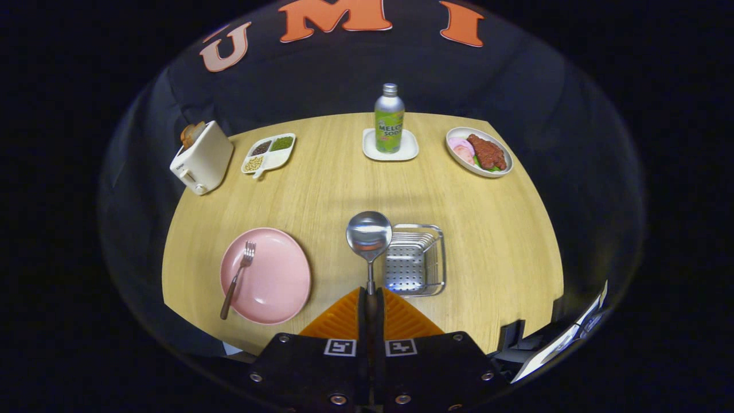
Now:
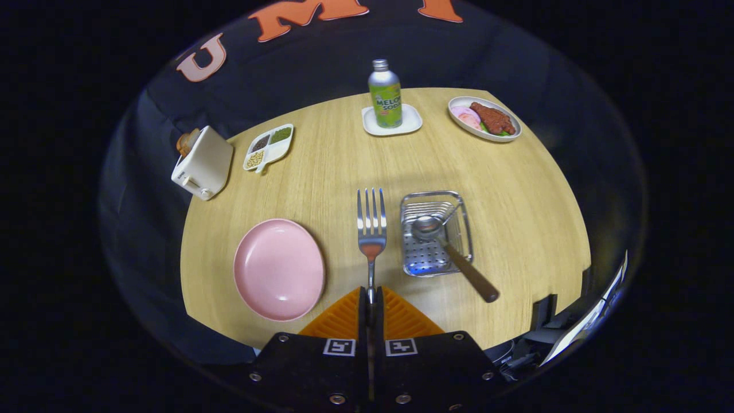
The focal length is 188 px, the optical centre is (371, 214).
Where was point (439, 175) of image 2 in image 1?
[426, 205]
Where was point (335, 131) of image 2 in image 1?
[335, 148]
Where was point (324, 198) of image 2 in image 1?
[316, 213]
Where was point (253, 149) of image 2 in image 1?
[253, 153]
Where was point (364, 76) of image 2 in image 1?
[373, 97]
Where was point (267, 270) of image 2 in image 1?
[253, 275]
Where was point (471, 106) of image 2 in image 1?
[468, 139]
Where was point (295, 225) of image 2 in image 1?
[285, 236]
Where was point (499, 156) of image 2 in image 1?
[486, 191]
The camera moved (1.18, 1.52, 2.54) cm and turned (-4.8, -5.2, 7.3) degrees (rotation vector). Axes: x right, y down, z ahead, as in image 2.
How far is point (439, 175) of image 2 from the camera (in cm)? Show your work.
Same point in image 1: (426, 205)
Lens distortion: too large to triangulate
Depth by eye ≈ 32.6 cm
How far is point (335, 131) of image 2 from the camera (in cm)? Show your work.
Same point in image 1: (335, 148)
Lens distortion: too large to triangulate
Depth by eye ≈ 43.5 cm
